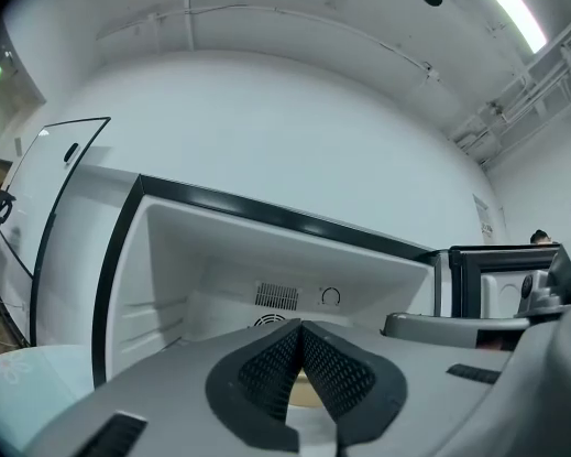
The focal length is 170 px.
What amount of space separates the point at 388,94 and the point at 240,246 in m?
2.170

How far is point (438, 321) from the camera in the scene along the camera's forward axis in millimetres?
72

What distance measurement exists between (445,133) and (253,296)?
266.6 cm

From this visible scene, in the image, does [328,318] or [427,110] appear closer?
[328,318]

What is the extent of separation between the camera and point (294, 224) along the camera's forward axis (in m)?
0.167

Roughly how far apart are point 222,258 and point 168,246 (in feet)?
0.497

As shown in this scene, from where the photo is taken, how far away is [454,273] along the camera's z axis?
147 mm

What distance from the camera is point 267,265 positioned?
356 mm

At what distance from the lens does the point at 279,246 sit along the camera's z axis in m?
0.185

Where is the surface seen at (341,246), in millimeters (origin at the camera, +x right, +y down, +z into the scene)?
(60, 19, 169)

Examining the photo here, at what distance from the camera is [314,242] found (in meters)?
0.166

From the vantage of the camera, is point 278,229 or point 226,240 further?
point 226,240

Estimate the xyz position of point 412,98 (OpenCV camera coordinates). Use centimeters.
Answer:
(132.1, -144.7, 123.4)

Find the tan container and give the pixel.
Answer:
[305,392]

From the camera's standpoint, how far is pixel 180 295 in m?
0.262

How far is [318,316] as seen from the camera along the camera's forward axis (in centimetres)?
33.7

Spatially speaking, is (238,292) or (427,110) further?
(427,110)

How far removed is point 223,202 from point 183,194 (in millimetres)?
44
